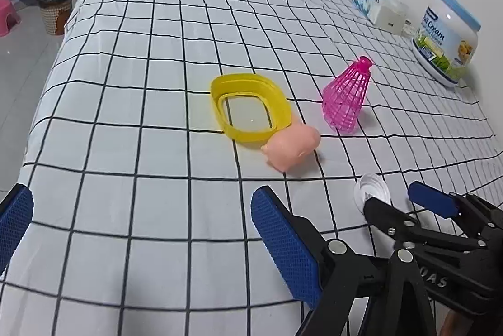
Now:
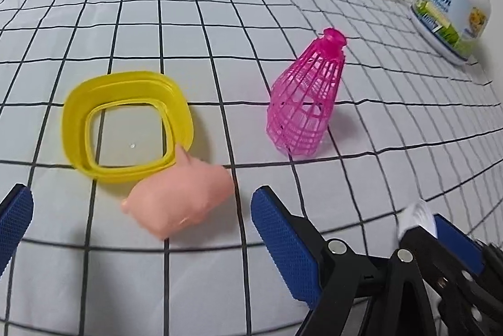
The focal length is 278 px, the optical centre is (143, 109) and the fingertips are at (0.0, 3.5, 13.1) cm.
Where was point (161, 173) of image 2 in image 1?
[285, 130]
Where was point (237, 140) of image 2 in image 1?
[308, 120]
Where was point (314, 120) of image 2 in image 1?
[352, 113]
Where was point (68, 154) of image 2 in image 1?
[219, 122]
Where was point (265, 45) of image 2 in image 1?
[314, 65]
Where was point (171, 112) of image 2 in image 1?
[271, 102]
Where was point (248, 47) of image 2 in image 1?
[304, 66]
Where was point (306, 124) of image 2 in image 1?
[347, 115]
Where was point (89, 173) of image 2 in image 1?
[233, 135]
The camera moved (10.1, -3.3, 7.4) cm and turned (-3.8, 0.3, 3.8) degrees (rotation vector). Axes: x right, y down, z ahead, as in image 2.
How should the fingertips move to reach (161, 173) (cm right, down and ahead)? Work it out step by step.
Match in image 1: (285, 130)
Lens distortion: too large to triangulate
Depth by eye ≈ 11.8 cm
Right of the camera = (x − centre x) × depth ÷ focal length = (161 − 143) × 11.8 ÷ 278 = 0.8 cm
Down from the camera = (y − centre y) × depth ÷ focal length = (173 − 109) × 11.8 ÷ 278 = 2.7 cm
From the fingertips = (right, down, depth) − fingertips = (0.8, 2.7, 11.8) − (0.0, 3.5, 13.1) = (0.8, -0.8, -1.3) cm
If I closed now, would that point be between the fingertips? maybe
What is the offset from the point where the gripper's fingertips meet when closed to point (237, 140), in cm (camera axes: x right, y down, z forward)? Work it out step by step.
Match in image 1: (308, 120)
Lens distortion: too large to triangulate
Depth by eye ≈ 16.0 cm
Right of the camera ≈ 5.6 cm
Down from the camera ≈ 1.8 cm
From the fingertips = (right, down, depth) − fingertips = (5.6, 1.8, 16.0) − (0.0, 3.5, 13.1) = (5.6, -1.7, 2.9) cm
If I closed now, would that point be between the fingertips? no
